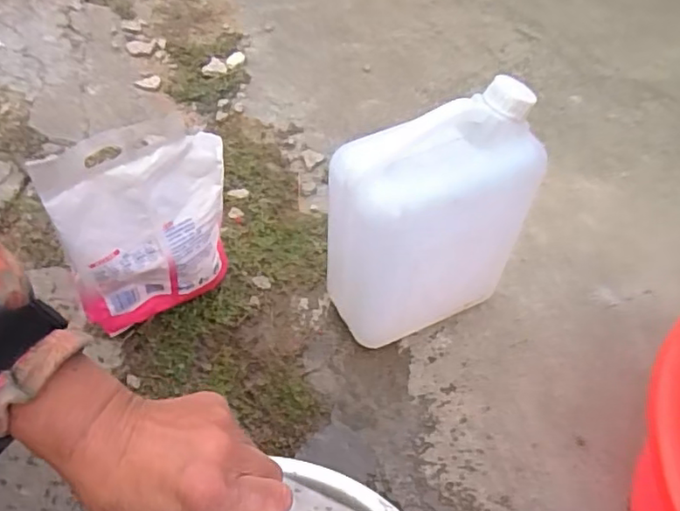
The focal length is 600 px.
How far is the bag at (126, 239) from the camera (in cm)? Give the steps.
Opposite edges: (114, 128), (185, 302)
True span ≈ 19.3 cm
Apparent span = √((185 − 114)² + (302 − 128)²) = 188 px
Depth = focal length × true span / apparent span = 600 × 19.3 / 188 = 61.6 cm
